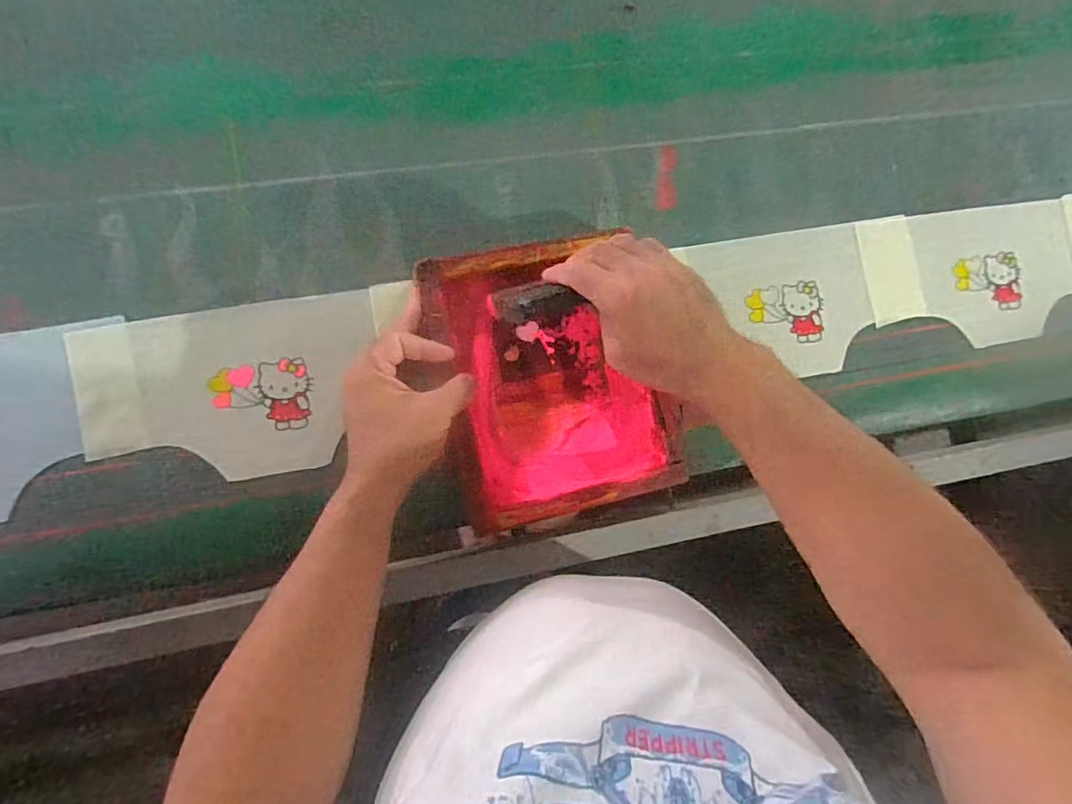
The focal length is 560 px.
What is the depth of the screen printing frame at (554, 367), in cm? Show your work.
Opposite edges: (512, 245), (580, 513)
True size ≈ 25.7 cm
Size in pixels = sqrt((580 - 512)^2 + (513 - 245)^2) = 276 px
Depth = focal length * true size / size in pixels = 560 * 25.7 / 276 = 52.1 cm
